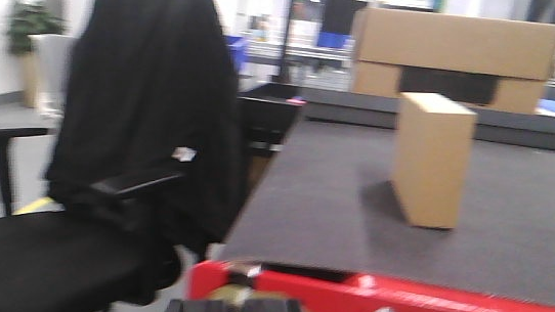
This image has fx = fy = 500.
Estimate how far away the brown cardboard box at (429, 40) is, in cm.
113.1
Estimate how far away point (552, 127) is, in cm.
117.1
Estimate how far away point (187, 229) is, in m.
1.234
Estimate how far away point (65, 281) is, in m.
1.065
